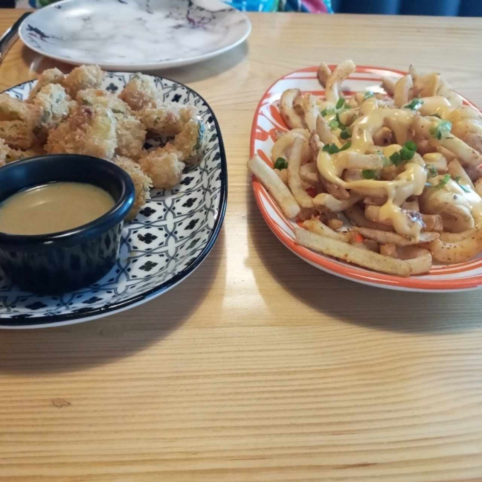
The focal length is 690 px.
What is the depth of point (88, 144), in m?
0.498
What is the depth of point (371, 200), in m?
0.492
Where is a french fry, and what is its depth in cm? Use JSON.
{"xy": [352, 253], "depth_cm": 45.8}
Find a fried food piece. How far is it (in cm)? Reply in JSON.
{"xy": [85, 133], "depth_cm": 50.3}
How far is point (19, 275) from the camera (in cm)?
43.3
